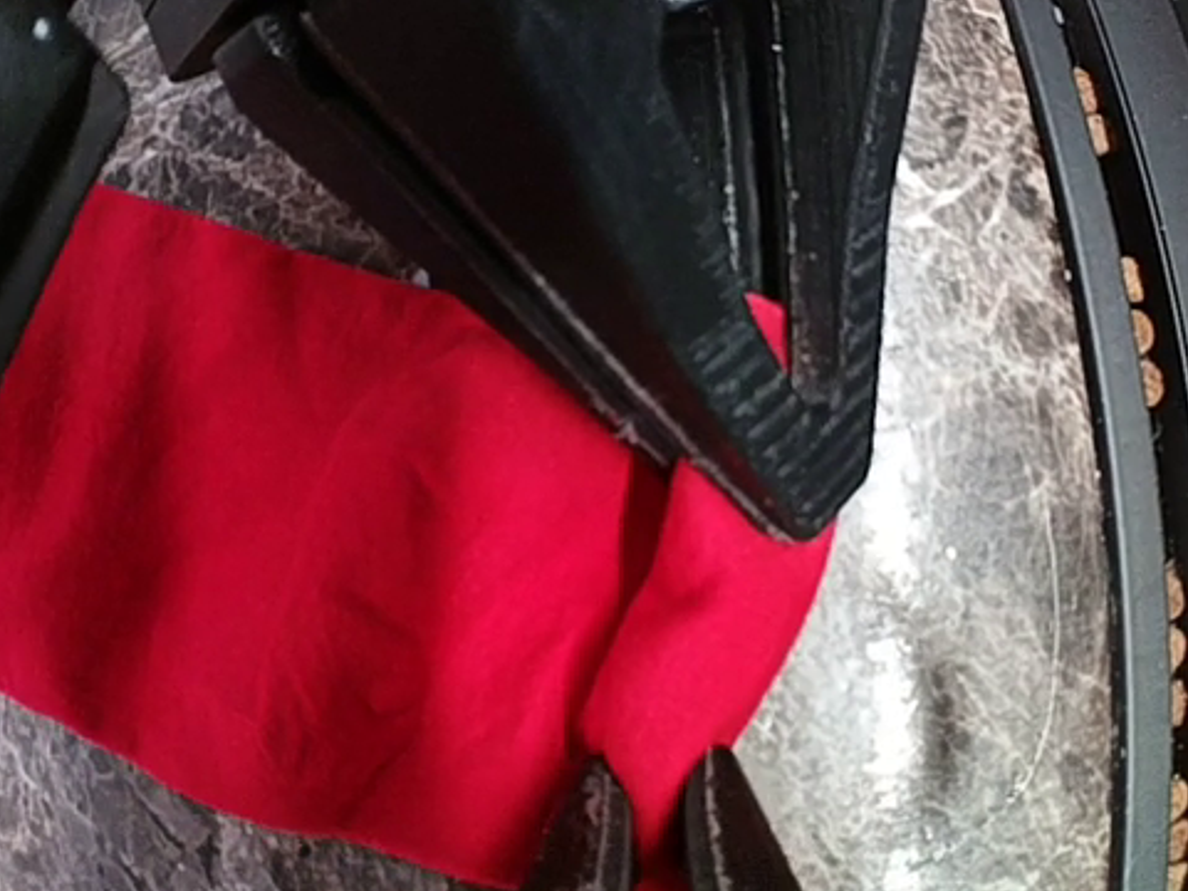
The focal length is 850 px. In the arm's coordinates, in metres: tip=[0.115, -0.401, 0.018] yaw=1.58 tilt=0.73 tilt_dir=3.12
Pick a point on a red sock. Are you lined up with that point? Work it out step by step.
Red sock: at (271, 525)
Where the gripper would land, going straight down: (656, 775)
Gap right in the image ≈ -0.051 m
Gap up in the image ≈ 0.030 m
Image right, in the arm's axes = (cos(yaw), sin(yaw)) = (cos(1.58), sin(1.58)) = (-0.009, 1.000)
Image up, in the arm's axes = (-sin(yaw), cos(yaw)) = (-1.000, -0.009)
Move = gap right · image right + gap up · image up = -0.051 · (-0.009, 1.000) + 0.030 · (-1.000, -0.009) = (-0.030, -0.051) m
Target = tip + move = (0.115, -0.401) + (-0.030, -0.051) = (0.085, -0.452) m
Distance to move = √((-0.030)² + (-0.051)²) = 0.059 m
Lined up (within 0.02 m)? 0.059 ≥ 0.02, so no
